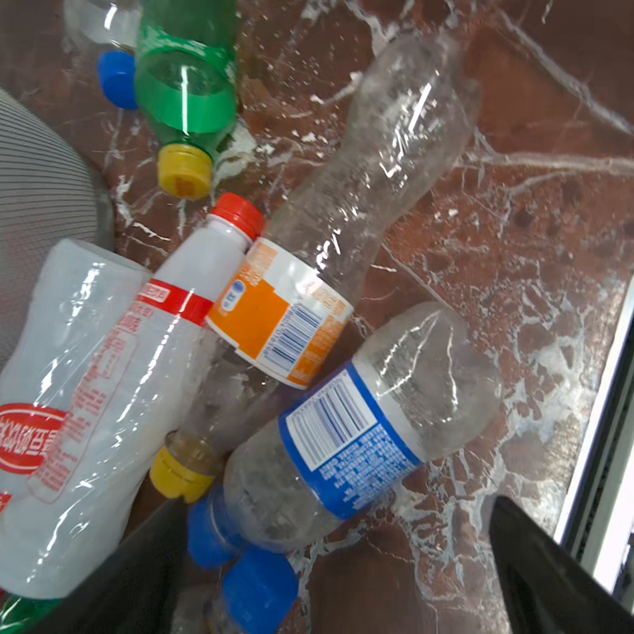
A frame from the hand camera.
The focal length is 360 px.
Q1. Should the TCP slide left or right to align with the white bottle near (89, 285)?
A. right
B. left
A1. B

Q2. Which side would I find the green bottle near (184, 82) on relative to my fingers, left or right?
A. right
B. left
A2. B

Q3. How should the TCP move vertically in its camera image, up or down, to point straight at the green bottle near (184, 82)?
A. down
B. up
A3. B

Q4. How far must I push the gripper forward so the fingertips line up with the green bottle near (184, 82)?
A. 71.5cm
B. 18.4cm
C. 36.2cm
D. 9.3cm
A4. B

Q5. In the wrist cam view, is the white bottle near (89, 285) up or down from where the gripper points, and by how much?
A5. Up 1.7cm.

